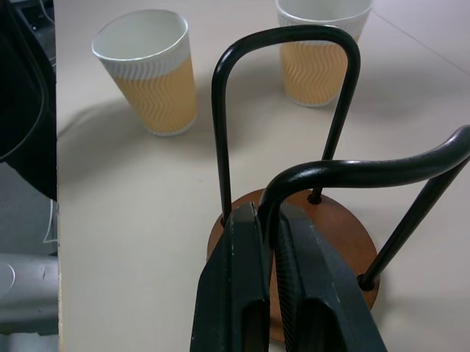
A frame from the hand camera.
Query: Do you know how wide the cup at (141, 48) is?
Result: 64 mm
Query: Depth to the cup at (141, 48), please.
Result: 254 mm
